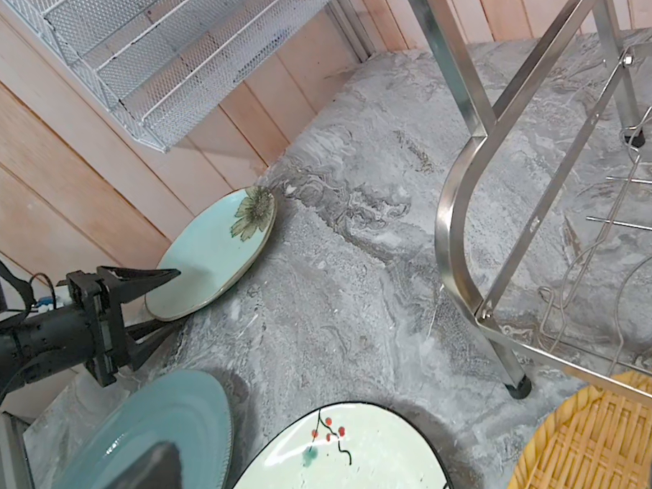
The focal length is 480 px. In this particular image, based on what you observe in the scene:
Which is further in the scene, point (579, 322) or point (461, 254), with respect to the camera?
point (579, 322)

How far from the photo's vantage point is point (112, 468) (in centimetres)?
52.1

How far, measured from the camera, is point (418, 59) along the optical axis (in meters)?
0.72

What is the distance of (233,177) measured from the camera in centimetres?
81.7

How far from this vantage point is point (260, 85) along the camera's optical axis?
2.631 feet

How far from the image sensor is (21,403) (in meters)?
0.73

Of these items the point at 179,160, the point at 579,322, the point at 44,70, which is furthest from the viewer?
the point at 179,160

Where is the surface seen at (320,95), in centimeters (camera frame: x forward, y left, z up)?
(86.0, 0.7, 25.2)

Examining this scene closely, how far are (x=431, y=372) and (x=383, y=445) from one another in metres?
0.06

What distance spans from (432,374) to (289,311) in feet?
0.62

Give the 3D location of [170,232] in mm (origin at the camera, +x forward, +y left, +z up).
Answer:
(788, 226, 22)

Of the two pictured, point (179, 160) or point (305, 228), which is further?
point (179, 160)

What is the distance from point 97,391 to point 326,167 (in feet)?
1.18

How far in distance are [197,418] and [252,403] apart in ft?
0.17

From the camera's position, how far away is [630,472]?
0.785ft

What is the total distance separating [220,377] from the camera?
1.678 feet

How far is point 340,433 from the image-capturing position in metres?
0.37

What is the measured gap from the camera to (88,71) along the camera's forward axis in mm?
615

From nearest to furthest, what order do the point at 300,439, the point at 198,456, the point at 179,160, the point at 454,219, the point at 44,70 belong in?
the point at 454,219, the point at 300,439, the point at 198,456, the point at 44,70, the point at 179,160

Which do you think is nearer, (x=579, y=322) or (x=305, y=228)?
(x=579, y=322)

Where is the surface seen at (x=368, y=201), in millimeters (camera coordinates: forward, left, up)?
(552, -50, 47)

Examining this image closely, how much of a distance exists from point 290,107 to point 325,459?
0.60 meters

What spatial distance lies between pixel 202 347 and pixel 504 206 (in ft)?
1.14
